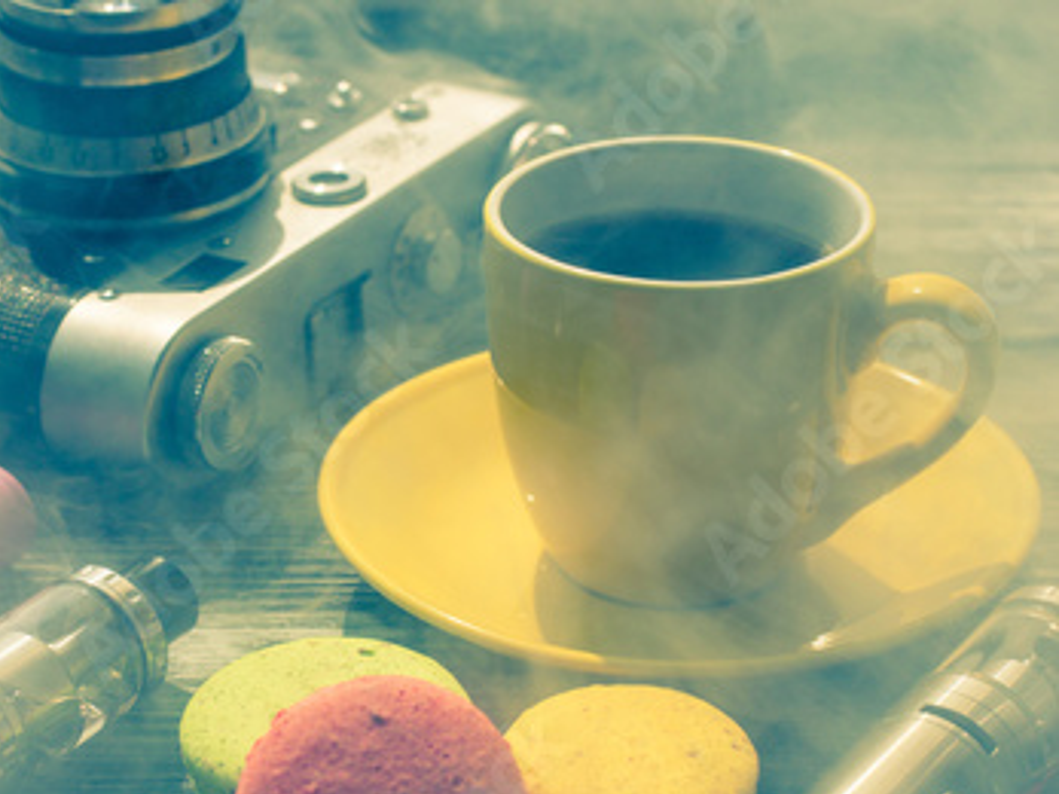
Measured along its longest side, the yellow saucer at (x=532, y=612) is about 11.8 cm.
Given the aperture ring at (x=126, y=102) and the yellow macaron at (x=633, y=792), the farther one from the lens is the aperture ring.
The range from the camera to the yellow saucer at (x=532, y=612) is 45.3 cm.
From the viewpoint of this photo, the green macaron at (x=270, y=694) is 42.2 cm away.
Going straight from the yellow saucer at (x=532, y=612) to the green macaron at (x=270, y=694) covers 5.6 cm.
